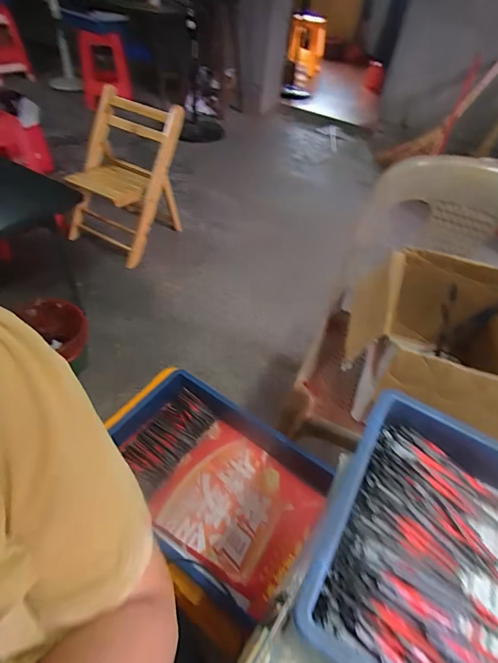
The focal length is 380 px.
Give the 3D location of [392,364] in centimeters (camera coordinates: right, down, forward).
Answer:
(22.4, 5.2, 58.8)

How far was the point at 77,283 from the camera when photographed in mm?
1491

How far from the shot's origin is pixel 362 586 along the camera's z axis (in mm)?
351

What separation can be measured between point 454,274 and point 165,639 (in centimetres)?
74.8

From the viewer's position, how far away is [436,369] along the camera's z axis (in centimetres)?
56.4

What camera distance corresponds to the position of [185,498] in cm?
72.7

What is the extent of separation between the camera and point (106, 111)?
1.666 metres

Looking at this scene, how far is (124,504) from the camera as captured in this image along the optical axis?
272 millimetres

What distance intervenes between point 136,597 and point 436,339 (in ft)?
2.484

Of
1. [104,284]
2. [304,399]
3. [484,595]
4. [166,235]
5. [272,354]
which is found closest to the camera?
[484,595]

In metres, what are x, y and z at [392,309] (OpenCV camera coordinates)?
(0.329, -0.050, 0.863)

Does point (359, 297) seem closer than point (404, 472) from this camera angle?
No

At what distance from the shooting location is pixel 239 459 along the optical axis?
780 mm

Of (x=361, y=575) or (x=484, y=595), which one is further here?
(x=484, y=595)

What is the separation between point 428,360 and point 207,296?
3.682ft

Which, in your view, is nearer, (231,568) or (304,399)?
(231,568)

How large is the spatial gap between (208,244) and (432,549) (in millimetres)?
1641

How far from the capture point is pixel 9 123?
4.885 ft

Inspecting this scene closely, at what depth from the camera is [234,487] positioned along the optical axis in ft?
2.432

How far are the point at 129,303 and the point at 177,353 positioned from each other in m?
0.349

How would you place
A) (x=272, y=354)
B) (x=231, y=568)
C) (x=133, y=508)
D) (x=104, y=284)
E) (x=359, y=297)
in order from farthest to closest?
(x=104, y=284), (x=272, y=354), (x=359, y=297), (x=231, y=568), (x=133, y=508)

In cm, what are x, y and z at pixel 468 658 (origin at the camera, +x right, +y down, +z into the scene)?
(20.2, 30.1, 34.6)

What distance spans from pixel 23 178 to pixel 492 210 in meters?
1.193
